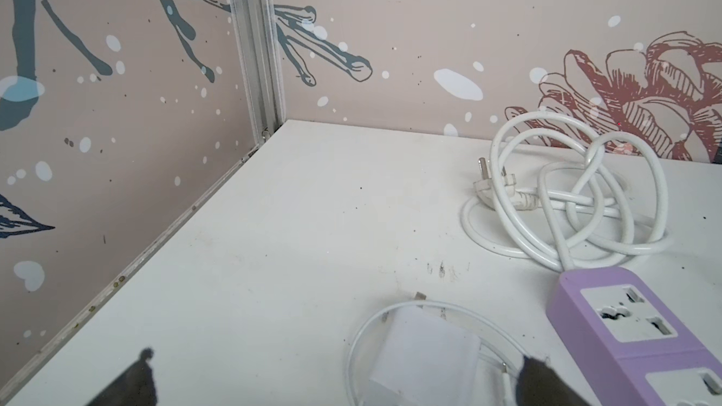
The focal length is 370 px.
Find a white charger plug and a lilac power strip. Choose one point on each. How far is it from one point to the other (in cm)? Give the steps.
White charger plug: pixel (426, 365), depth ~ 19.1 cm
Lilac power strip: pixel (671, 396), depth ~ 17.3 cm
Gap across the image ~ 11.2 cm
Depth gap = 19.1 - 17.3 = 1.8 cm
Total distance = sqrt(gap across the image**2 + depth gap**2) = sqrt(11.2**2 + 1.8**2) = 11.3 cm
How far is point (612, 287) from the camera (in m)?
0.22
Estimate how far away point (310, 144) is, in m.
0.46
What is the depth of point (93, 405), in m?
0.08
